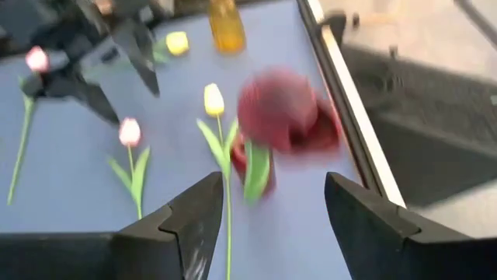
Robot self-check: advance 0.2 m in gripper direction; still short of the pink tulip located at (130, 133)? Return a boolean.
True
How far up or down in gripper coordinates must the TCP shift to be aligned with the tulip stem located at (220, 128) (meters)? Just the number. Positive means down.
0.079
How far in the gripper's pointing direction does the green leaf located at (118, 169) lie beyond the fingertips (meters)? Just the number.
0.278
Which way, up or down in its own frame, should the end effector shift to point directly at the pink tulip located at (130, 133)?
down
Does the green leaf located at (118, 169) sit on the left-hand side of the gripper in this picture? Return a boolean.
True
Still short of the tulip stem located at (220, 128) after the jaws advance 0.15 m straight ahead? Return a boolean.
True
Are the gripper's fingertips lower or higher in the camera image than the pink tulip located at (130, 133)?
Lower
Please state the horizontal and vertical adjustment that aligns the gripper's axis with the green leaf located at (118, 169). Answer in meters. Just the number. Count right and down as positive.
(-0.236, 0.137)
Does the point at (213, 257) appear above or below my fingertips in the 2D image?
Below
